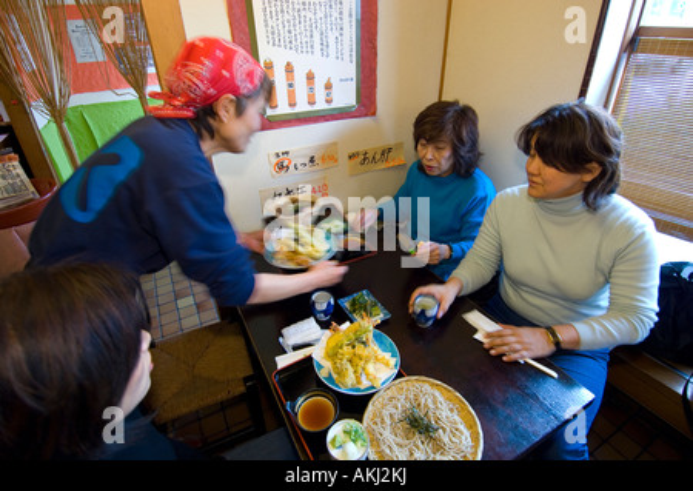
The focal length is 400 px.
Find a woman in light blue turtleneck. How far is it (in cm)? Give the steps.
Pixel: (564, 256)
Endpoints: (561, 456), (567, 105)
Apparent size = √((567 − 561)² + (456 − 105)²) = 351 px
True size ≈ 86.1 cm
Distance from the camera = focal length × true size / apparent size = 400 × 86.1 / 351 = 98.1 cm
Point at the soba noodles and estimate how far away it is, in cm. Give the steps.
Pixel: (407, 436)
Endpoints: (373, 413), (472, 442)
Apparent size = √((472 − 373)² + (442 − 413)²) = 103 px
True size ≈ 19.1 cm
Distance from the camera = focal length × true size / apparent size = 400 × 19.1 / 103 = 74.2 cm
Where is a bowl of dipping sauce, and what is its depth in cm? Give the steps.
Pixel: (314, 410)
Endpoints: (291, 413), (338, 407)
Apparent size = √((338 − 291)² + (413 − 407)²) = 47 px
True size ≈ 9.0 cm
Distance from the camera = focal length × true size / apparent size = 400 × 9.0 / 47 = 76.6 cm
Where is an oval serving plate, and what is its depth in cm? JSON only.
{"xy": [293, 263], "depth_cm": 114.2}
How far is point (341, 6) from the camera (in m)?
1.224
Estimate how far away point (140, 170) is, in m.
0.717
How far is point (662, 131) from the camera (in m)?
1.120
